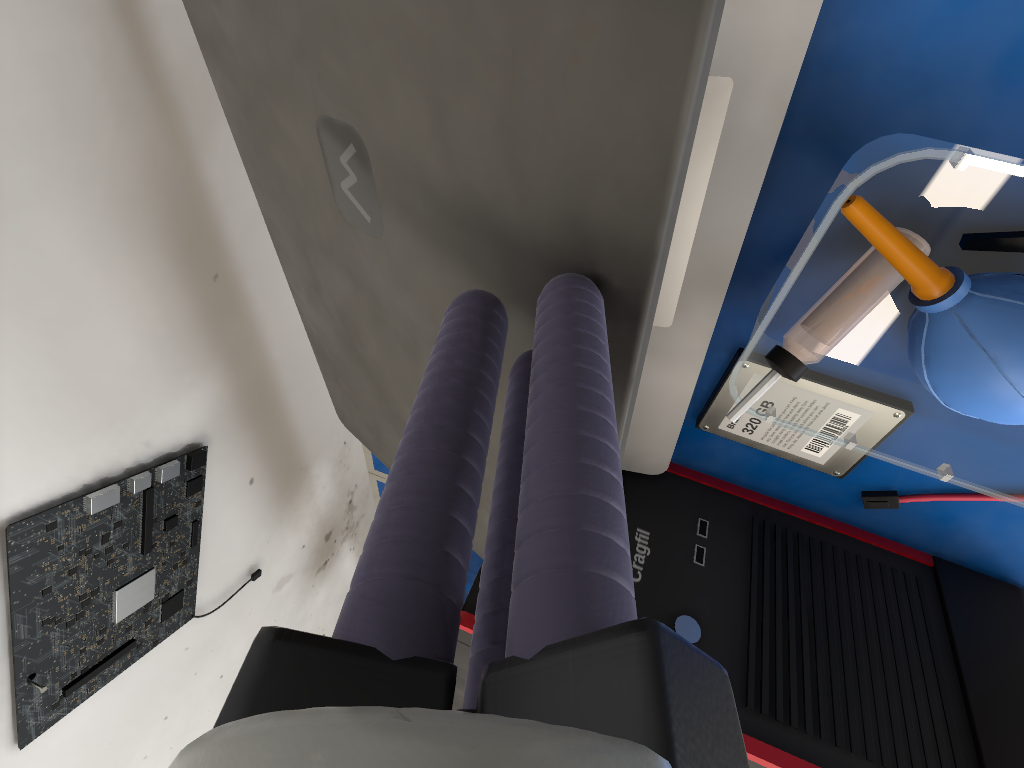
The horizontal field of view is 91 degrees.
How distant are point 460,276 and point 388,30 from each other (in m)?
0.070

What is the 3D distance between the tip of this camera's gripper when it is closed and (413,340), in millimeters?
97

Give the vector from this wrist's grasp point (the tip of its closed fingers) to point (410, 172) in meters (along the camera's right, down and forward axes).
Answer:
(-0.038, -0.050, 0.021)

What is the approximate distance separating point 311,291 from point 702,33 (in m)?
0.254

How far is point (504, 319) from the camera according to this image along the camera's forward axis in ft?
0.415

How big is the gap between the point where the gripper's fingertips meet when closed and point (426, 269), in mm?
62

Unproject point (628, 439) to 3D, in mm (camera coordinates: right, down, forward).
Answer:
(80, 38, 343)

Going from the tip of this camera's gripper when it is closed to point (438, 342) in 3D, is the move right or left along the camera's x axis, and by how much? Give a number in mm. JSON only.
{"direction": "left", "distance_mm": 22}

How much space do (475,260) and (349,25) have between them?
0.247ft

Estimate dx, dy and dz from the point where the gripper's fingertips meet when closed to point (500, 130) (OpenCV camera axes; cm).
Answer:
(-0.8, -4.5, -1.5)

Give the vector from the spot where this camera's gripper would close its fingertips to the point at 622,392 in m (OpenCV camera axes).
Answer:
(0.026, 0.020, 0.002)

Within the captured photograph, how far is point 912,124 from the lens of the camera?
20.9cm

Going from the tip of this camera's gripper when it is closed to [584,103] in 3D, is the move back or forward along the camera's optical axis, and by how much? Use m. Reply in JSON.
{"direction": "back", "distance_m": 0.036}

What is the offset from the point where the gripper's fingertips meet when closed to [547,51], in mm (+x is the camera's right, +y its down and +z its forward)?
(2, -51, -36)

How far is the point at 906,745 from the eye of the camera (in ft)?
0.902

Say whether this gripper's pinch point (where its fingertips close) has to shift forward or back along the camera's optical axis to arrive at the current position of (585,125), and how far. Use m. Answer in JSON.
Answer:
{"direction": "back", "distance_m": 0.033}

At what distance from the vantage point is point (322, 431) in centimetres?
68.6

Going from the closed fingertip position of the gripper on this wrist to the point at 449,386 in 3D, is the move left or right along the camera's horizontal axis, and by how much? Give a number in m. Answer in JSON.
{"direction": "left", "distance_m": 0.017}

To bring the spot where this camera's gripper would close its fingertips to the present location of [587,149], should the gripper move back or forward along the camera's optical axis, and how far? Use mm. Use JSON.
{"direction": "back", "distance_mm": 31}

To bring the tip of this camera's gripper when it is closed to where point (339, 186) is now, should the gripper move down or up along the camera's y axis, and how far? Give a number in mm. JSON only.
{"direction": "up", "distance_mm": 61}
